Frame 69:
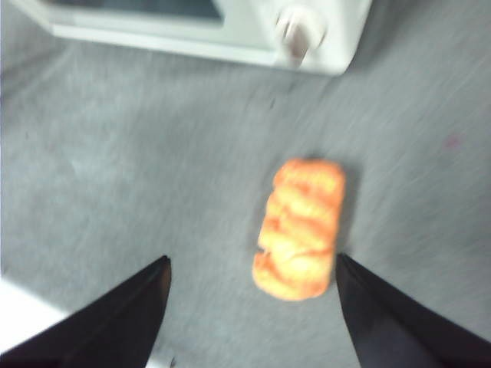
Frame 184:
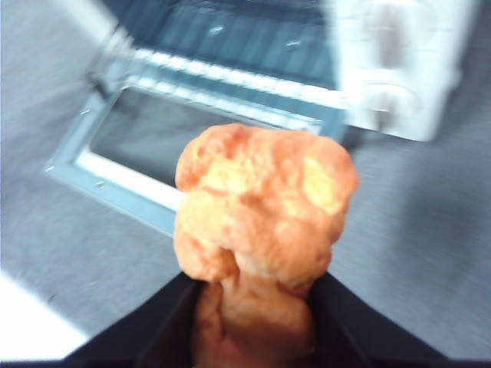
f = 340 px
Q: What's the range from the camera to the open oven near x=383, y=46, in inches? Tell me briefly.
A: 7.3 in or so.
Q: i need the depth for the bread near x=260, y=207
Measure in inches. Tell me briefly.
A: Approximately 3.4 in.
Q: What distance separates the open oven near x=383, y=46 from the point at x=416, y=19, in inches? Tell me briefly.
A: About 0.8 in.
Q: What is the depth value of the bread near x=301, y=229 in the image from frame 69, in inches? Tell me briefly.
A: About 9.7 in from the camera.
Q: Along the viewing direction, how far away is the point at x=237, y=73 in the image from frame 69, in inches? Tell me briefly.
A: The depth is 14.2 in.
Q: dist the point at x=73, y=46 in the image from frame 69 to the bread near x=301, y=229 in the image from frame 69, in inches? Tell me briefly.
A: 15.7 in
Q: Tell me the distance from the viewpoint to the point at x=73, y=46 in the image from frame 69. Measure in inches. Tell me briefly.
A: Approximately 17.9 in.
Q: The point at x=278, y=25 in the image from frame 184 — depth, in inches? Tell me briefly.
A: 15.0 in from the camera.
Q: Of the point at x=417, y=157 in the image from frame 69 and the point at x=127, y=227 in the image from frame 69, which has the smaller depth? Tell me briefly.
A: The point at x=417, y=157 in the image from frame 69 is the nearer one.
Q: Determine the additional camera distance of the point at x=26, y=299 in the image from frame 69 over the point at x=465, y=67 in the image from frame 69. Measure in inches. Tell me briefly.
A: I'd say 2.6 in.
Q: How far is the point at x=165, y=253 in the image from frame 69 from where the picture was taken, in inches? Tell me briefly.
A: About 12.8 in.
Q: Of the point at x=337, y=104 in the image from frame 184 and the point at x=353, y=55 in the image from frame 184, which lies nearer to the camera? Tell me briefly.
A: Pretty sure it's the point at x=353, y=55 in the image from frame 184.
